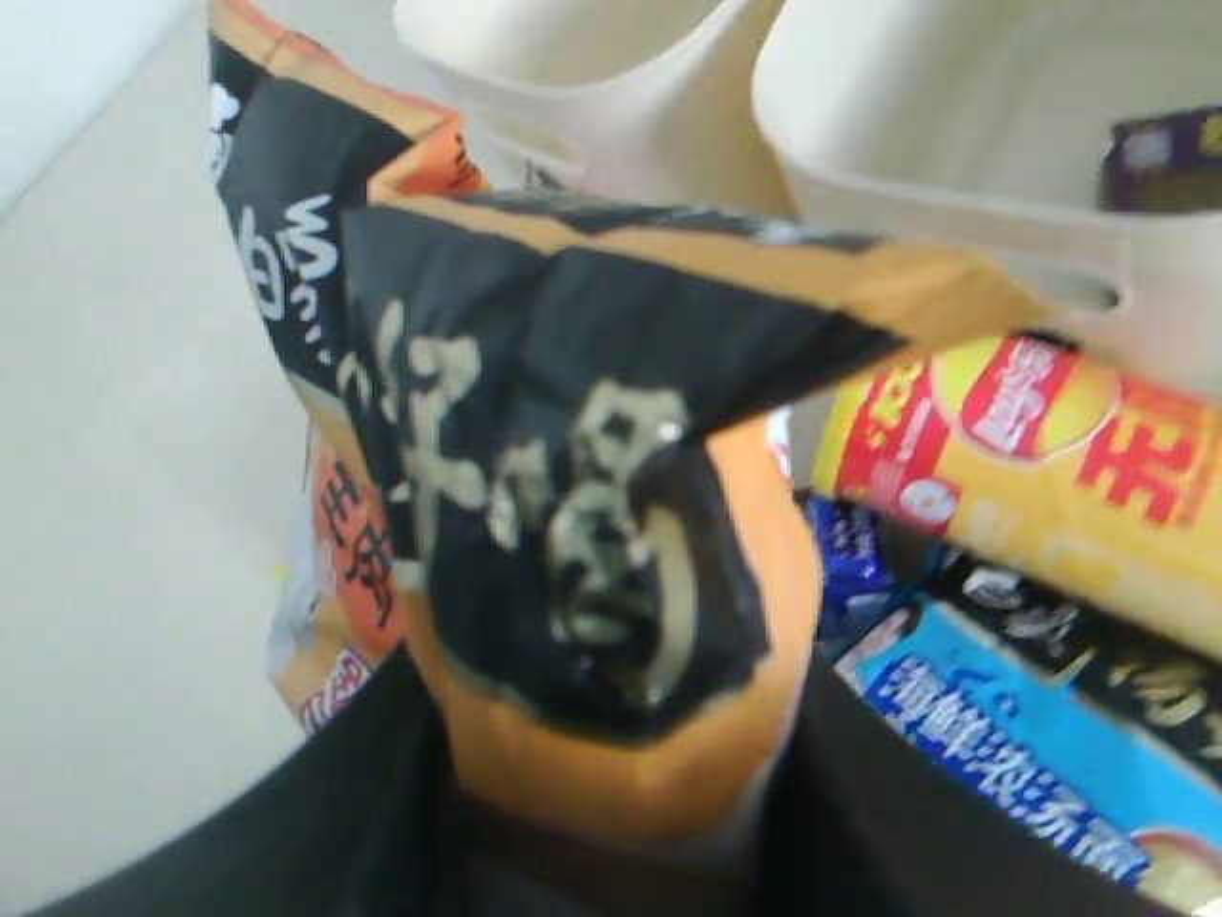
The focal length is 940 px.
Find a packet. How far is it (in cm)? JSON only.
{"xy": [1037, 457], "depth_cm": 27.6}
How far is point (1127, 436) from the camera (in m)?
0.27
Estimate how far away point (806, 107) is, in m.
0.33
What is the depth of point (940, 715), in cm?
29.6
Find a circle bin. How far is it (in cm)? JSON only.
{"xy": [604, 96], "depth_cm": 35.3}
